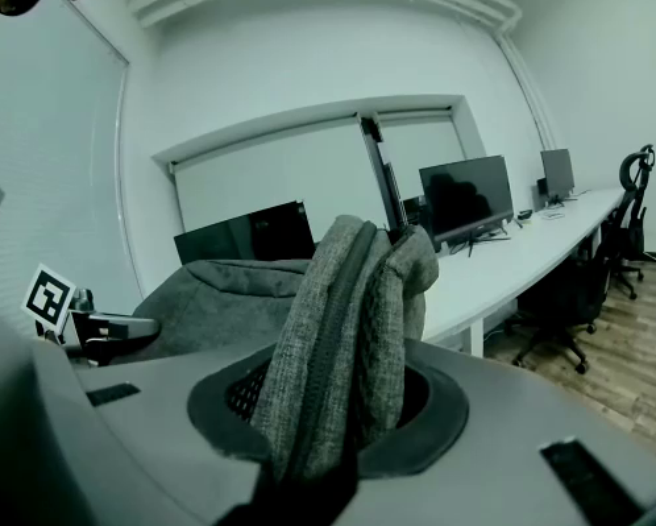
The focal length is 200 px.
Please tell me the depth of the surface at (291, 116) as seen from the camera. (Unit: millimeters) 980
Depth reading at the surface at (156, 198) (millimeters)? 913
Order the surface at (198, 146) and the surface at (164, 306) by distance to the camera: which is closest? surface at (164, 306)
How far is it from the surface at (249, 160) over to the surface at (387, 125) (millimeters)? 973
Camera-to-surface at (249, 160) range (millimeters)? 1081
Along the viewing direction, how far away is the surface at (387, 125) (millimeters)? 1164
Estimate how far the surface at (198, 146) lies from the surface at (156, 198) in the physical scene. (Unit: millimeters) 402
